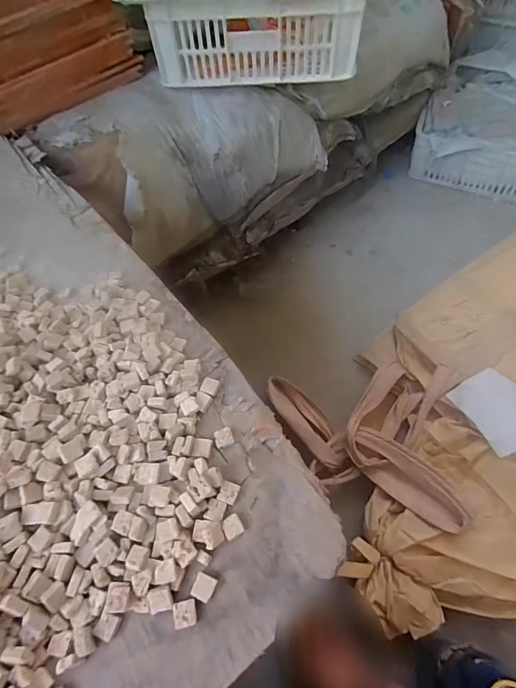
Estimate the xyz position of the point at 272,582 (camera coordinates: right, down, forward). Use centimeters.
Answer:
(1.0, 17.4, 27.7)

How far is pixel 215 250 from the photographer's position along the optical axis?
0.936 metres

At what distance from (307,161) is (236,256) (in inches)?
11.34

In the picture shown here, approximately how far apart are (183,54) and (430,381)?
82.8 cm

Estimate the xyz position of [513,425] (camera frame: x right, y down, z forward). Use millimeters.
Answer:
(484, 154, 722)

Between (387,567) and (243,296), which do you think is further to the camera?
(243,296)

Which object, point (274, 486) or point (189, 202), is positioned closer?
point (274, 486)

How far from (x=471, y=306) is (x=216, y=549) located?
0.887m

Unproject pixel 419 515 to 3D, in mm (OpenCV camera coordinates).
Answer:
(281, 298, 664)

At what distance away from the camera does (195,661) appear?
25.8cm

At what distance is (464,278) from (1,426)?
3.372 feet

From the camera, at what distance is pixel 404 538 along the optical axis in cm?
63.4

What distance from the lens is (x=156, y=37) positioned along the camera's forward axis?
726mm

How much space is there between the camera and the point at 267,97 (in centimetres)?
83.4

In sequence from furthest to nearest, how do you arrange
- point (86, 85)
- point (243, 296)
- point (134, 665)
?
point (243, 296), point (86, 85), point (134, 665)

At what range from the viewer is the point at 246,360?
39.29 inches

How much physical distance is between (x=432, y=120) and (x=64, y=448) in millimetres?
1317

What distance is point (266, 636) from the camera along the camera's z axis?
26.2 cm

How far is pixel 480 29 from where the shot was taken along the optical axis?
139.8cm

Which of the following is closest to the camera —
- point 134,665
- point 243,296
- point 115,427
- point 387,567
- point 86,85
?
point 134,665

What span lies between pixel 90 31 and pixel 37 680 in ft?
3.230

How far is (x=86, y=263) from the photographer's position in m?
0.508

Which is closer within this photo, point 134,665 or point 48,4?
point 134,665
